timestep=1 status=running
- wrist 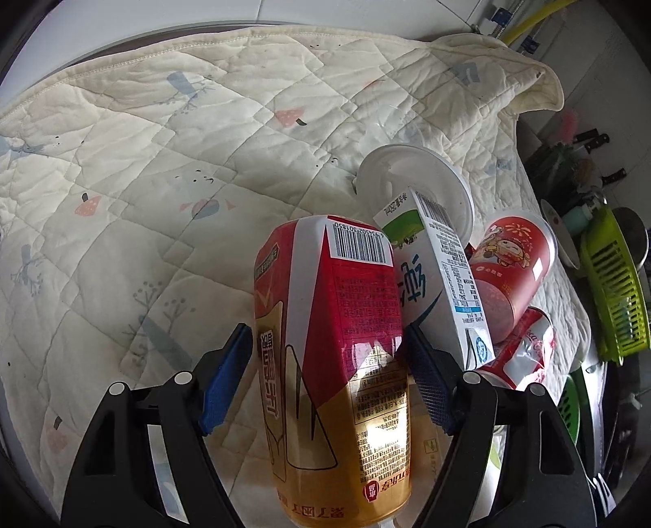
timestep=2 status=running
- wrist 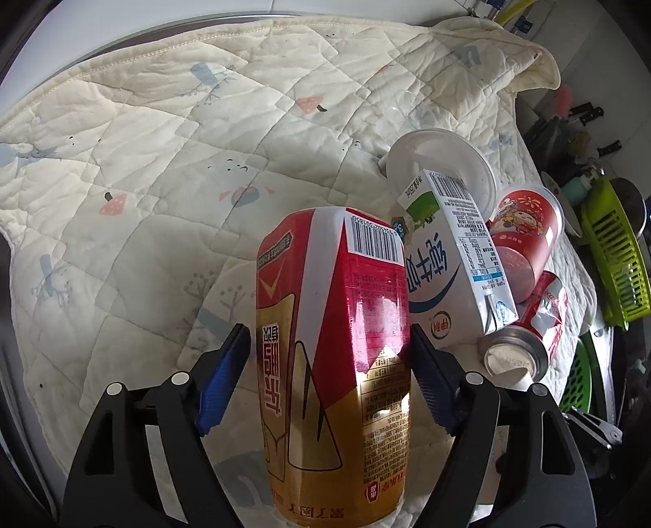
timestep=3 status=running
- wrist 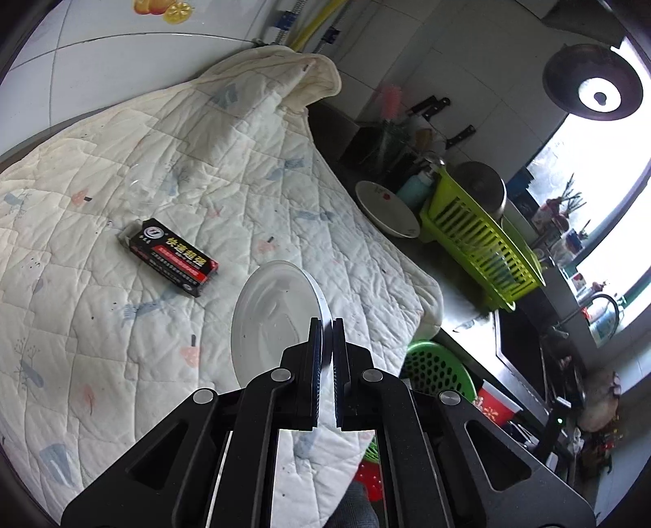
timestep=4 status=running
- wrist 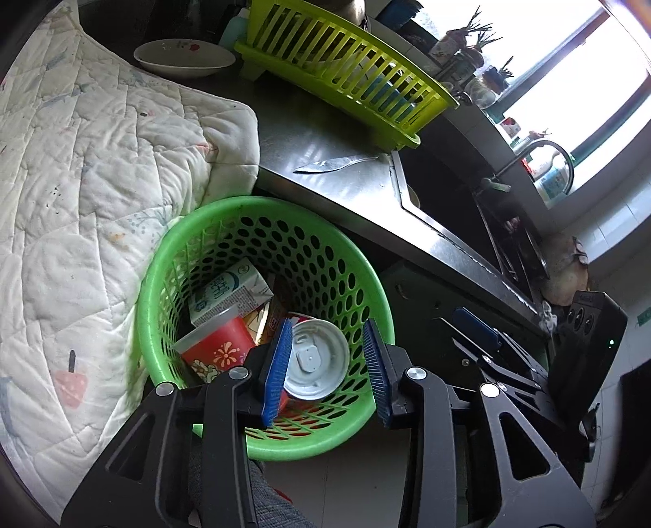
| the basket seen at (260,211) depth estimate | 27.6 cm. |
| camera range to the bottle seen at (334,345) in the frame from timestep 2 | 8.2 cm. |
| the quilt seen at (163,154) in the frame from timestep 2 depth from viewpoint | 16.5 cm. |
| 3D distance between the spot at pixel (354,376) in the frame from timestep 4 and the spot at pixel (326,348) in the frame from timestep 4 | 5.0 cm. |
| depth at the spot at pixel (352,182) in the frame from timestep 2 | 21.1 cm. |
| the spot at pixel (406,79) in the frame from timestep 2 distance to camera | 25.1 cm. |
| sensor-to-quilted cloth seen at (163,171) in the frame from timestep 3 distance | 29.0 cm. |
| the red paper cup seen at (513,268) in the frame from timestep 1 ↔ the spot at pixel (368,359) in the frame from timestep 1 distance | 12.8 cm. |
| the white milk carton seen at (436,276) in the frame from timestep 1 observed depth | 11.1 cm. |
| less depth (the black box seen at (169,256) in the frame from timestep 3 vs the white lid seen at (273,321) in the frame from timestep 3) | The white lid. |
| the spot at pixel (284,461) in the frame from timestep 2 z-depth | 7.6 cm. |
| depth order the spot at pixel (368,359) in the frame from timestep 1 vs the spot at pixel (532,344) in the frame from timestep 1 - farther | The spot at pixel (532,344) in the frame from timestep 1. |
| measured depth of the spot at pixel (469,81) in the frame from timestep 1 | 23.3 cm. |
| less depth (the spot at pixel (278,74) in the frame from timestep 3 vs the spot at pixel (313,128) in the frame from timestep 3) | The spot at pixel (278,74) in the frame from timestep 3. |
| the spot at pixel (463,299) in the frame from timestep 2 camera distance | 11.5 cm. |
